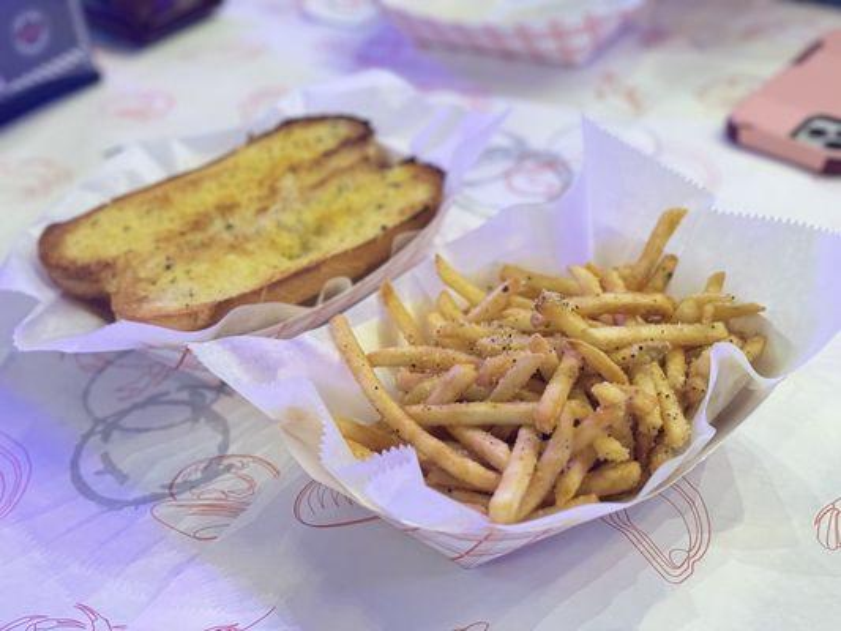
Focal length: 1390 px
Where along the depth axis is the toasted bread at pixel (245, 227), counting from the camera? Answer: 59 centimeters
I want to know how far the surface at (387, 437) is from the camera. Answer: 48 centimeters
Let me check the distance from the surface at (60, 221) to the toasted bread at pixel (245, 227). Answer: 9 centimeters
Compute the depth of the surface at (60, 221) in camera coordinates. Answer: 61 centimeters
Please verify whether the lens is less than 90 centimeters from the surface at (78, 439). Return a boolean. Answer: True
How far would I have to move to get from the surface at (387, 437) to the surface at (704, 138) in a straight line? Answer: 30 centimeters
Estimate the distance between the camera and the surface at (704, 138). Answer: 70 centimeters
